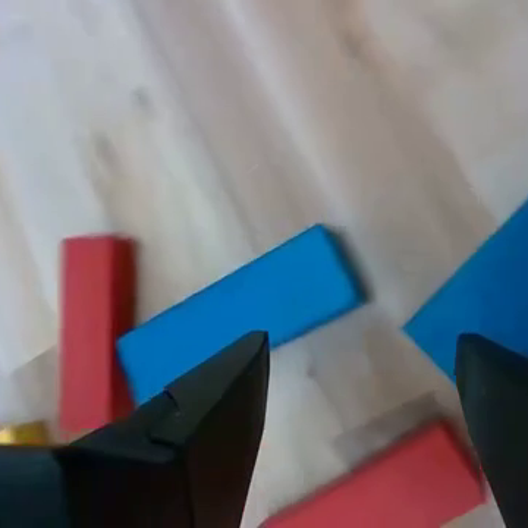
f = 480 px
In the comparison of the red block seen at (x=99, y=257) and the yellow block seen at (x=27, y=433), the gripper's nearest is the red block.
